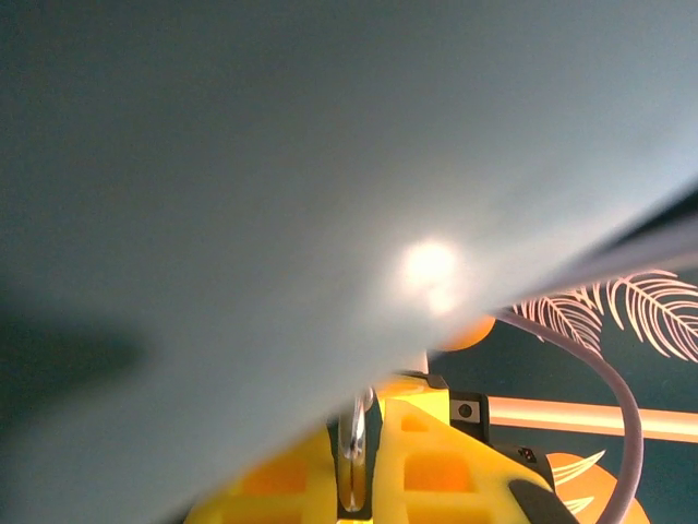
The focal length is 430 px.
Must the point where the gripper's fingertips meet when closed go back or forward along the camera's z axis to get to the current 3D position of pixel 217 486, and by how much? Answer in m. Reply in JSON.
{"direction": "back", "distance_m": 0.035}

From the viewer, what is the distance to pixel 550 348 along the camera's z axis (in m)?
0.711

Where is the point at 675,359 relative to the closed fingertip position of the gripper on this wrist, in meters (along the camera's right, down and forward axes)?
(0.522, 0.117, 0.586)

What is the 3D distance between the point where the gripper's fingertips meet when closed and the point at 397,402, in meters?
0.012

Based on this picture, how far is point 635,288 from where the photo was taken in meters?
0.721

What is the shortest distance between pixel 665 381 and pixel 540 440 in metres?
0.219

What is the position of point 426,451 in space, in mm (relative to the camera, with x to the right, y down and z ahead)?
(13, 31, 71)

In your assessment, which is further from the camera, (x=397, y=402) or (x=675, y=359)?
(x=675, y=359)

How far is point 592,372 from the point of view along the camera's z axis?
69.1 cm

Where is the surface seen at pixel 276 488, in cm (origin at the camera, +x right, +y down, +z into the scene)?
(-1.0, 3.2, 6.0)

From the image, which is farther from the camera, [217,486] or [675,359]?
[675,359]

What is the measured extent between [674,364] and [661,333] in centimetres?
5.0

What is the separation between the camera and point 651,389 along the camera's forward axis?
672 millimetres

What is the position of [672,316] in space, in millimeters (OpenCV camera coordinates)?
(534, 85, 700)

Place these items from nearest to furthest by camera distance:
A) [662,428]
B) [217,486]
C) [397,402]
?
1. [217,486]
2. [397,402]
3. [662,428]

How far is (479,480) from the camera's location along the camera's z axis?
0.062 metres

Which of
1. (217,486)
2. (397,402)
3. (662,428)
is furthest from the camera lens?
(662,428)

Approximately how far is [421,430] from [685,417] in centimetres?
79.3

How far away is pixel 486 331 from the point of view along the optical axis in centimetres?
73.3

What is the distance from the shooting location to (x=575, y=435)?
0.666m

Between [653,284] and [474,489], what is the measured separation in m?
0.827

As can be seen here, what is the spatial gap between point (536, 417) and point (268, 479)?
0.727m

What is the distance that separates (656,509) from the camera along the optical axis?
0.625 m

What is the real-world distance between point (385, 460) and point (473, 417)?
0.465 ft

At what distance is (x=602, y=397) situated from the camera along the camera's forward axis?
678 millimetres
